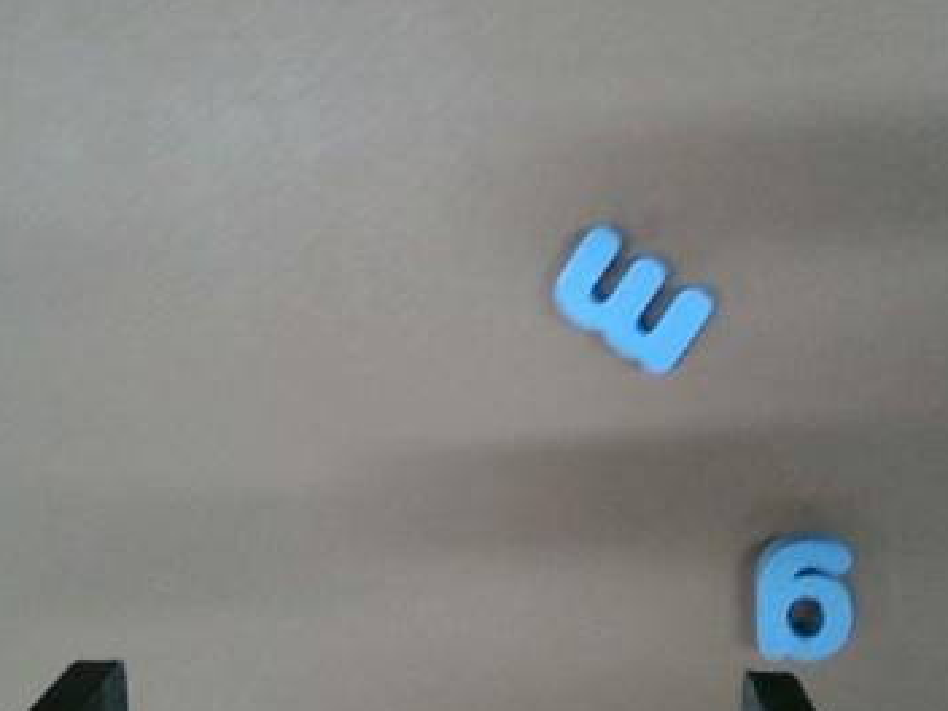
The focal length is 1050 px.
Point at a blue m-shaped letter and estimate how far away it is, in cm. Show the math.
Pixel: (658, 343)
Edge pixels: (568, 259), (691, 342)
Span in the image = √((691 − 568)² + (342 − 259)²) = 148 px
Real span ≈ 3.7 cm
Depth = focal length × real span ÷ span in the image = 1050 × 3.7 ÷ 148 = 26.2 cm
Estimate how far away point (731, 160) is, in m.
0.263
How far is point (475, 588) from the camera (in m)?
0.288
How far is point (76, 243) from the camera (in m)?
0.283
